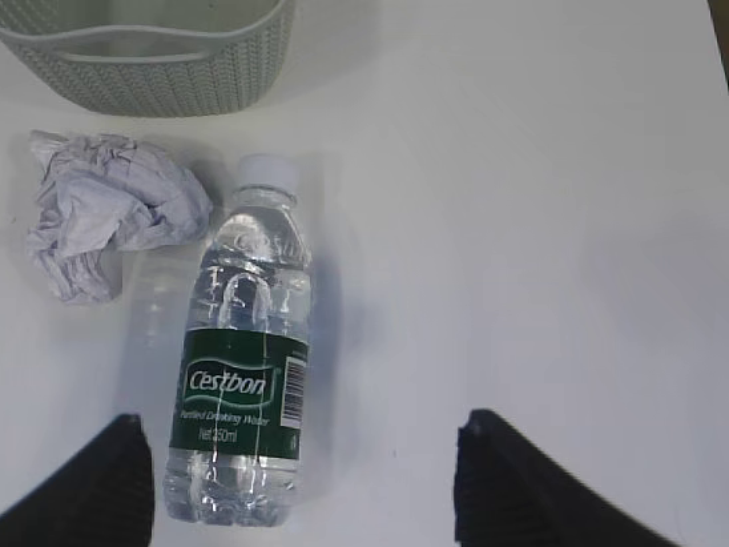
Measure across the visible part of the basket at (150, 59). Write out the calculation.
True span ≈ 12.6 cm
Edges: (20, 58), (284, 58)
Apparent span = 284 - 20 = 264 px
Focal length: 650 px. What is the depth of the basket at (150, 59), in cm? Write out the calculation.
Distance from the camera = focal length · true span / apparent span = 650 · 12.6 / 264 = 31.0 cm
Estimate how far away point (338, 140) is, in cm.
37.7
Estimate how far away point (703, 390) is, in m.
0.339
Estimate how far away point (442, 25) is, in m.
0.394
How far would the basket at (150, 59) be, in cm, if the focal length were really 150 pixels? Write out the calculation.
Distance from the camera = focal length · true span / apparent span = 150 · 12.6 / 264 = 7.2 cm
